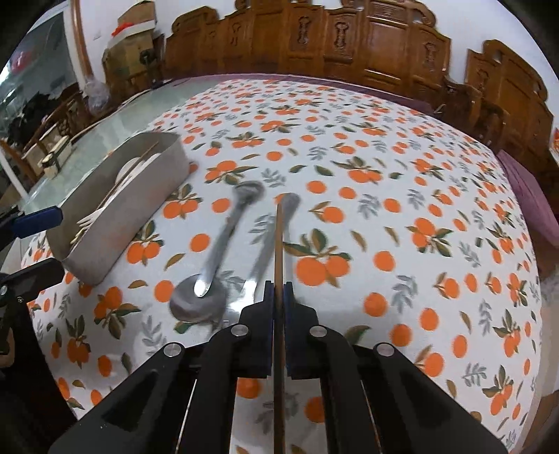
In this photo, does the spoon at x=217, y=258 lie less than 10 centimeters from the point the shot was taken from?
no
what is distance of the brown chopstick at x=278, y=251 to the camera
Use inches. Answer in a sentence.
The camera is separated from the brown chopstick at x=278, y=251 by 6 inches.
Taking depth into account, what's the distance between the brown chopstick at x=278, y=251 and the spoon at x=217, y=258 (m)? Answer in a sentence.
The distance from the brown chopstick at x=278, y=251 to the spoon at x=217, y=258 is 0.06 meters.
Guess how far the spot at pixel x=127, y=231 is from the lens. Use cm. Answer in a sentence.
Seen from the camera, the spot at pixel x=127, y=231 lies at a depth of 19 centimeters.
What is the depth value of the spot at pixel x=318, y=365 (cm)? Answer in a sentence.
In camera coordinates, the spot at pixel x=318, y=365 has a depth of 7 centimeters.
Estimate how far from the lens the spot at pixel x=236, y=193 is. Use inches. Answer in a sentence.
In camera coordinates, the spot at pixel x=236, y=193 has a depth of 9 inches.
